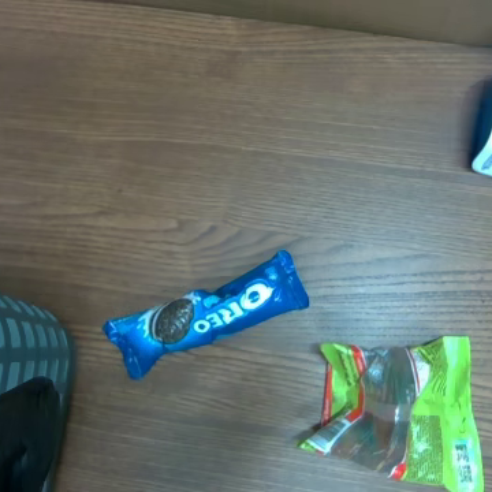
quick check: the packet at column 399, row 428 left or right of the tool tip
Right
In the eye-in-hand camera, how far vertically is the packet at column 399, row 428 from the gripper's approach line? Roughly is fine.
24 centimetres down
